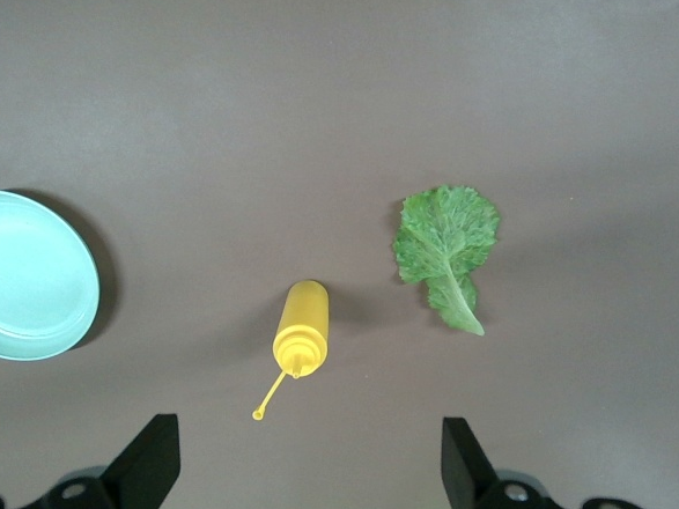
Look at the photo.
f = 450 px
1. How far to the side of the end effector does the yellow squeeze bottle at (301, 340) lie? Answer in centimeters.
It's 2.4cm to the left.
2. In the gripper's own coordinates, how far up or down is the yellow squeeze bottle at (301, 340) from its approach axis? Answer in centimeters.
The gripper should go 3.0cm down.
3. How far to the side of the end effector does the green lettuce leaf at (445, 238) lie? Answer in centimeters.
It's 12.4cm to the right.
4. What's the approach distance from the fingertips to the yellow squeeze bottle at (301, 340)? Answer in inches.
8.5in ahead.
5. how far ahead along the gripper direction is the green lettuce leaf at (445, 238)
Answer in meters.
The green lettuce leaf at (445, 238) is 0.327m ahead.
